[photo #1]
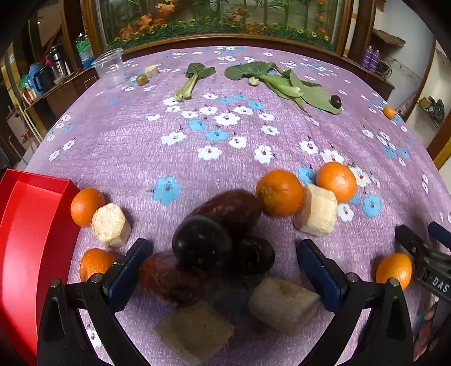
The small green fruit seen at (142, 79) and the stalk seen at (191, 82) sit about 11.1 cm from each other.
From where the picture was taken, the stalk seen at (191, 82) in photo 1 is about 23.4 cm away.
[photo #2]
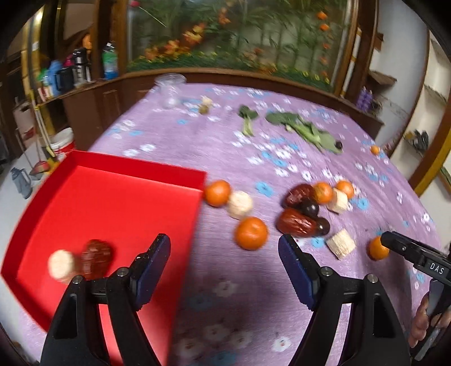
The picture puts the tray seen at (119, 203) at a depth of 18.7 cm.
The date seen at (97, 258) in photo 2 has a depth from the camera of 12.1 cm.
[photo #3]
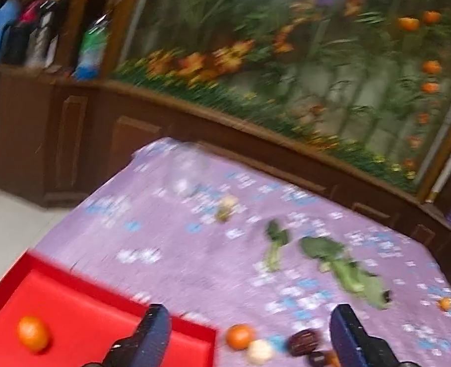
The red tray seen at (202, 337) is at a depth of 29.9 cm.
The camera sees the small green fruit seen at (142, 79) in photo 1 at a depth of 25.1 cm.
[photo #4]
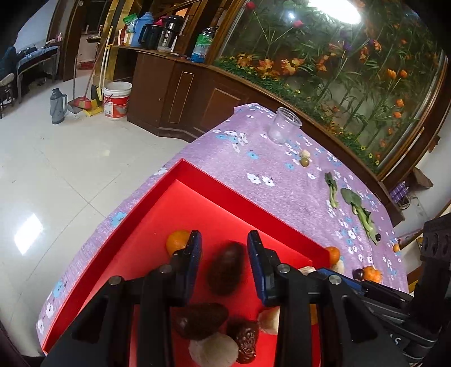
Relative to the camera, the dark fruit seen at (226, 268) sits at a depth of 16.4 cm.
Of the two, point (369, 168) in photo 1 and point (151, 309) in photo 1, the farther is point (369, 168) in photo 1.
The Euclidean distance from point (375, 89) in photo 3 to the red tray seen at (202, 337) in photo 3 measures 147.6 cm.
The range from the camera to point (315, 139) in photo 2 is 34.3 cm.
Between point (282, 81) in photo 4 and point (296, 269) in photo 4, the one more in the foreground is point (296, 269) in photo 4.
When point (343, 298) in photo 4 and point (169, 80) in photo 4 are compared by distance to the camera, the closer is point (343, 298) in photo 4.
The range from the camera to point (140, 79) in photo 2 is 101.4 cm.
